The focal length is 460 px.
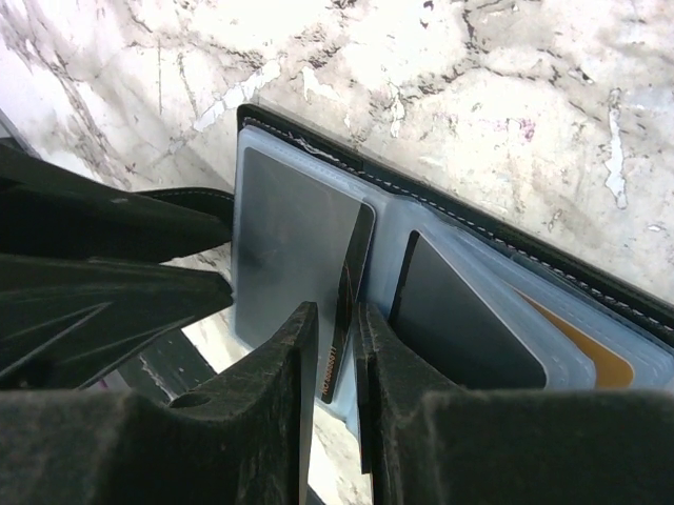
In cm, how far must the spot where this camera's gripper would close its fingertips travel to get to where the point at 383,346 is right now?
4.8

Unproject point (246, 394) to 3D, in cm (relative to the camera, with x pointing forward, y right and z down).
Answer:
(7.7, -1.5, 2.4)

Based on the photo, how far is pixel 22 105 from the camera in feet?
1.184

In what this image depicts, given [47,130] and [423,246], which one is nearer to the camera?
[423,246]

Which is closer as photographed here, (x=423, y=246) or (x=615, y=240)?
(x=615, y=240)

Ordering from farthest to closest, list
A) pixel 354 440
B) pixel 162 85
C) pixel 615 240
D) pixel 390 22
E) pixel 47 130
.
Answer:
pixel 47 130, pixel 162 85, pixel 354 440, pixel 390 22, pixel 615 240

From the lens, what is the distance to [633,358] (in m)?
0.088

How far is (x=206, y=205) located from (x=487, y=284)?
12.4cm

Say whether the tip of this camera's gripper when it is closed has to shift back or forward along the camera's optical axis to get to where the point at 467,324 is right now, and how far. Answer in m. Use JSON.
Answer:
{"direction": "back", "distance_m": 0.036}

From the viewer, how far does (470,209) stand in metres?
0.115

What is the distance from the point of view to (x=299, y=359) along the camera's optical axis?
99 millimetres

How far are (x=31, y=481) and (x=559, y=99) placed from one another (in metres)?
0.104

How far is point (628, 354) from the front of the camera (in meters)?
0.088

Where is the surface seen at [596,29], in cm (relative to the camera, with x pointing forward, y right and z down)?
(8.6, 5.1, -4.3)

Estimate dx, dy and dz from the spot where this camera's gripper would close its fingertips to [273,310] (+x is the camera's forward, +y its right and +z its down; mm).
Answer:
(30, -25, 3)

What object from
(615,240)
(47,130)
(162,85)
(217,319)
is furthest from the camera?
(47,130)

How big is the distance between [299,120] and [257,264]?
0.057 meters

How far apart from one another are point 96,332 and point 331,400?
85mm

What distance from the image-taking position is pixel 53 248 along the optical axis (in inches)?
6.39

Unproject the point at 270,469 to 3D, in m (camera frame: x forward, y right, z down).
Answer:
(0.064, -0.009, 0.030)

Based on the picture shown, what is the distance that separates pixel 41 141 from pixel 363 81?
325 millimetres

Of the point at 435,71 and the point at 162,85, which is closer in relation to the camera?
the point at 435,71

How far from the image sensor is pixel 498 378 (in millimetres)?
109

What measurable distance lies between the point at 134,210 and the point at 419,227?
0.322ft

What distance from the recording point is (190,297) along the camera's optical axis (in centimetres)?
14.9

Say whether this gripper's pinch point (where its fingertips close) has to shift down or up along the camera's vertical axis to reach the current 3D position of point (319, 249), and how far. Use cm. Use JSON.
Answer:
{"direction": "up", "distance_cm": 2.0}

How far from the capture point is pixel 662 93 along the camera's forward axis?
0.268 feet
